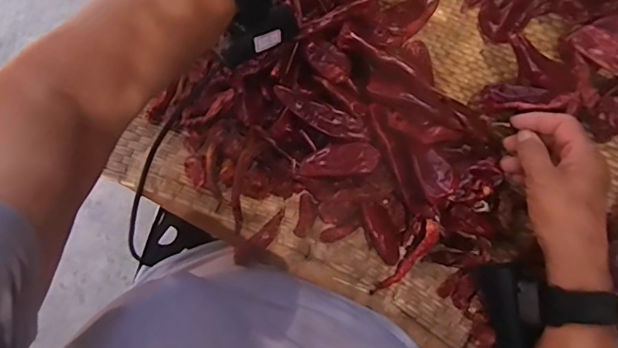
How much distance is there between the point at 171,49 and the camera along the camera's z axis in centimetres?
33.5

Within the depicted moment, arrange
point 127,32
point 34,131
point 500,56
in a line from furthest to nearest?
point 500,56 > point 127,32 > point 34,131

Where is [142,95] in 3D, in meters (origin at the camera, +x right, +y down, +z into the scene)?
(-0.114, -0.054, 0.339)

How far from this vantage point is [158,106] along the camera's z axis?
0.466 metres

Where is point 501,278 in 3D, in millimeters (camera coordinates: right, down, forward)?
(157, 85, 404)

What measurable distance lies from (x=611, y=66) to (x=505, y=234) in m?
0.184

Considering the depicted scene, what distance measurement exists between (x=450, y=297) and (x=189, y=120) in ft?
0.929

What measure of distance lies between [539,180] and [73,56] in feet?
1.134

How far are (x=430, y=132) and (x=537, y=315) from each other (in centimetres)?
17.2

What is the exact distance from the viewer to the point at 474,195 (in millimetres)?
446

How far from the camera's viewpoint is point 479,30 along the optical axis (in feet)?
1.658

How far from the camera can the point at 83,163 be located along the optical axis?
0.315 meters

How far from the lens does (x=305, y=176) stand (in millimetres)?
442

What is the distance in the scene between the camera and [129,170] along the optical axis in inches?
17.45

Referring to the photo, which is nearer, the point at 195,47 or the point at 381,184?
the point at 195,47

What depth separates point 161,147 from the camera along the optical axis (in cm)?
45.9

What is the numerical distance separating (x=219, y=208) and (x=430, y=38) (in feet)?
0.904

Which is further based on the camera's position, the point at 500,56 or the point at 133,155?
the point at 500,56

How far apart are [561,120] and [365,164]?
0.167 meters

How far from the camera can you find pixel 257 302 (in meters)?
0.328

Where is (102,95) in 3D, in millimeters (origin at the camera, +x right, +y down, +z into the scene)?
(-131, -50, 314)

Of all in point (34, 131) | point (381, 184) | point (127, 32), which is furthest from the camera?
point (381, 184)

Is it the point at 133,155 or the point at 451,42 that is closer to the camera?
the point at 133,155
